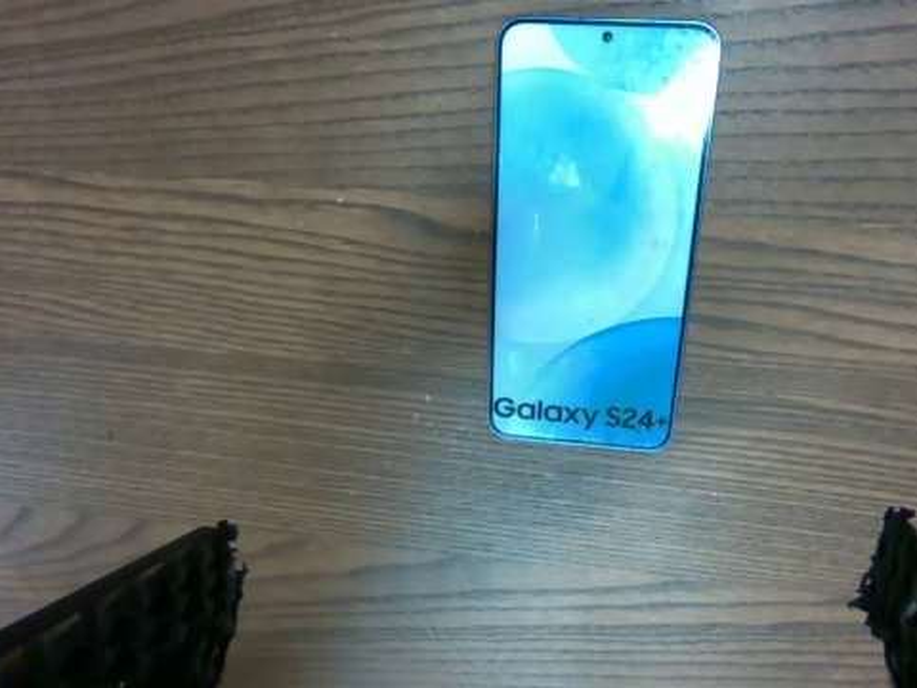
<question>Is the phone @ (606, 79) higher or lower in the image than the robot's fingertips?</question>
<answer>The phone @ (606, 79) is higher in the image.</answer>
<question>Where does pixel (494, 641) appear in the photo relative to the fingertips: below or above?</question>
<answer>Pixel (494, 641) appears below the fingertips in the photo.</answer>
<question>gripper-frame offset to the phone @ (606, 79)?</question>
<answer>Move 0.025 meters to the right, 0.061 meters up and 0.158 meters forward.</answer>
